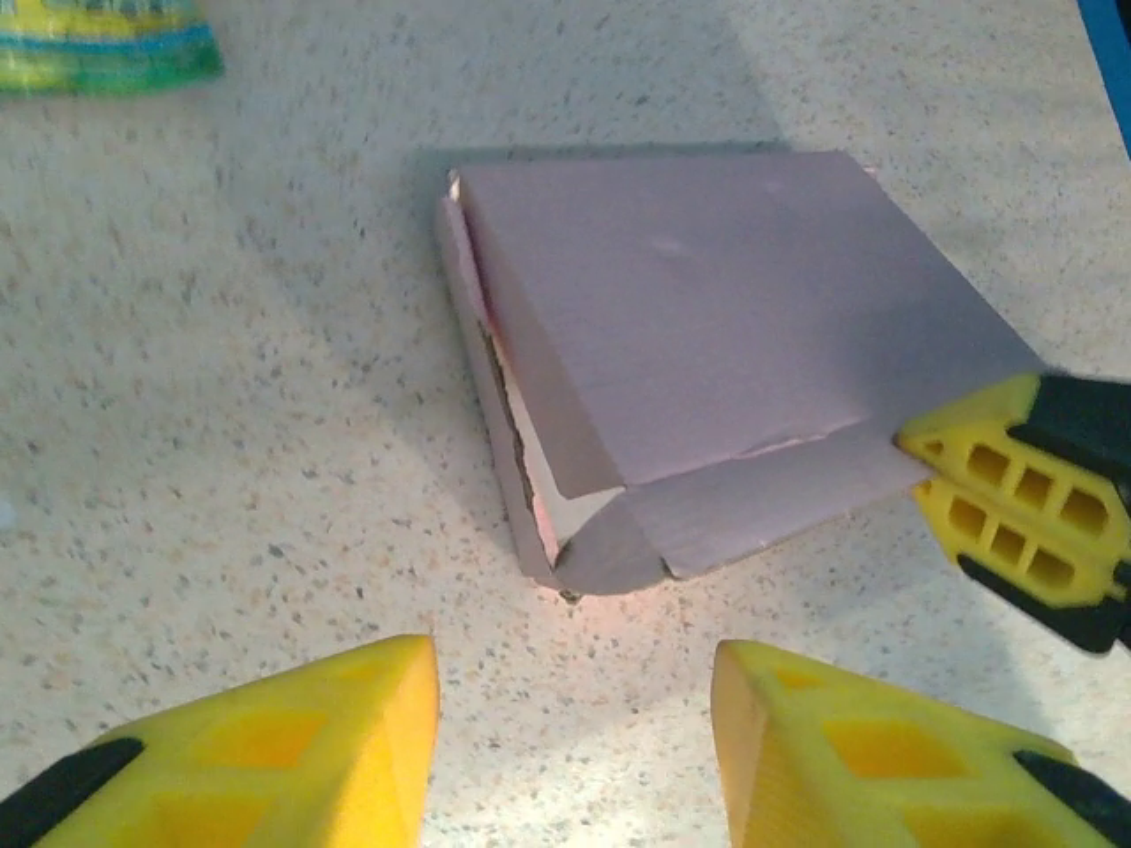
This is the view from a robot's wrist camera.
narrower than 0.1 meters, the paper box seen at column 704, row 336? no
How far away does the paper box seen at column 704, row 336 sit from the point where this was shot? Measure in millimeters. 210
